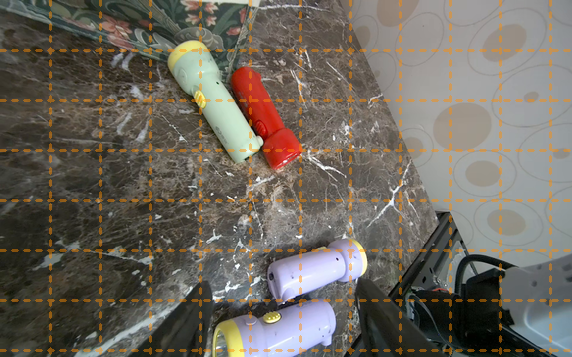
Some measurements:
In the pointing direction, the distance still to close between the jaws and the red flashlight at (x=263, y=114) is 18.3 cm.
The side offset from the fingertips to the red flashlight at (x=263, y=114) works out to 2.4 cm to the left.
